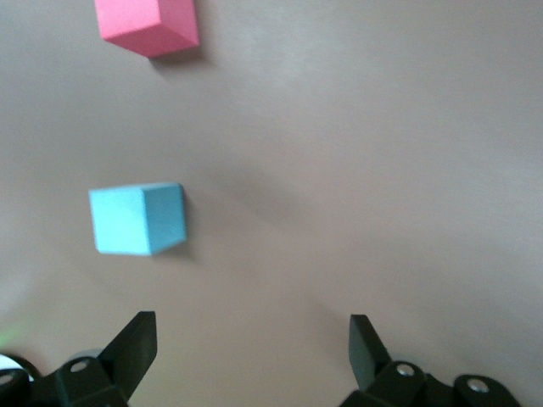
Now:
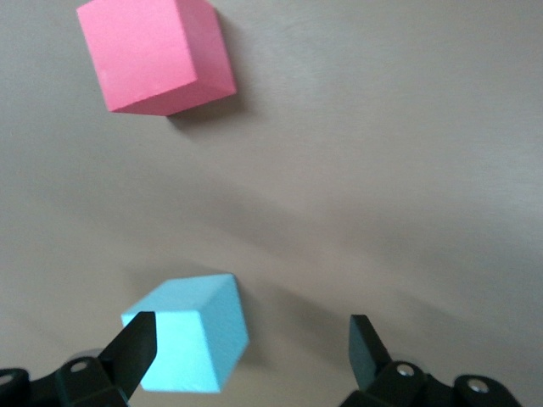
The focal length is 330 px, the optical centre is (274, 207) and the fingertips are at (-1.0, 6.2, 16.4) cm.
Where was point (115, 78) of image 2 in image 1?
[108, 15]
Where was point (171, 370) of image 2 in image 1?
[116, 236]
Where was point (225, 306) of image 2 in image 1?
[168, 201]
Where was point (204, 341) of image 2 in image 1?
[143, 213]
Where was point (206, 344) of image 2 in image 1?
[145, 217]
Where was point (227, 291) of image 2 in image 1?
[172, 192]
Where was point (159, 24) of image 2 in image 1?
out of view
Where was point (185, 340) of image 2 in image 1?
[130, 212]
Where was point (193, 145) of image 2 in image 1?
[165, 82]
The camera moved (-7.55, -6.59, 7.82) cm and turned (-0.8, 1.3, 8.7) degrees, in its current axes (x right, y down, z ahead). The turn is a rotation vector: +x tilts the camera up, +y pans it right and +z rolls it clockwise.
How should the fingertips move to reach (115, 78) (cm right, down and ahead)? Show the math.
In image 1: (108, 15)
Lens distortion: small
With the camera's turn undone = (108, 15) rotated by (0.8, -1.3, -8.7) degrees = (69, 35)
Shift in x = 69 - 115 = -46 px
Pixels from centre = 69 - 274 = -205 px
Depth = (focal length * move right - pixels from centre * move ahead) / shift = (330 * (-7.55) - (-205) * 7.82) / (-46) = (-2491.5 - (-1603.1)) / (-46) = -888.4 / (-46) = 19.3 cm
Right of the camera = (x - centre x) * depth / focal length = (115 - 274) * 19.3 / 330 = -9.3 cm
Down from the camera = (y - centre y) * depth / focal length = (78 - 207) * 19.3 / 330 = -7.5 cm
From the fingertips = (right, down, depth) - fingertips = (-9.3, -7.5, 19.3) - (-1.0, 6.2, 16.4) = (-8.3, -13.7, 2.9) cm
Is that point where the fingertips would close? no
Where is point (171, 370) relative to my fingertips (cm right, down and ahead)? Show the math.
In image 1: (116, 236)
Lens distortion: small
With the camera's turn undone = (116, 236) rotated by (0.8, -1.3, -8.7) degrees = (113, 256)
Shift in y = 256 - 370 = -114 px
Pixels from centre = 256 - 207 = 49 px
Depth = (focal length * move down - pixels from centre * move ahead) / shift = (330 * (-6.59) - 49 * 7.82) / (-114) = (-2174.7 - 383.18) / (-114) = -2557.88 / (-114) = 22.4 cm
Right of the camera = (x - centre x) * depth / focal length = (171 - 274) * 22.4 / 330 = -7.0 cm
Down from the camera = (y - centre y) * depth / focal length = (370 - 207) * 22.4 / 330 = 11.1 cm
From the fingertips = (right, down, depth) - fingertips = (-7.0, 11.1, 22.4) - (-1.0, 6.2, 16.4) = (-6.0, 4.9, 6.0) cm
Is that point where the fingertips would close? no
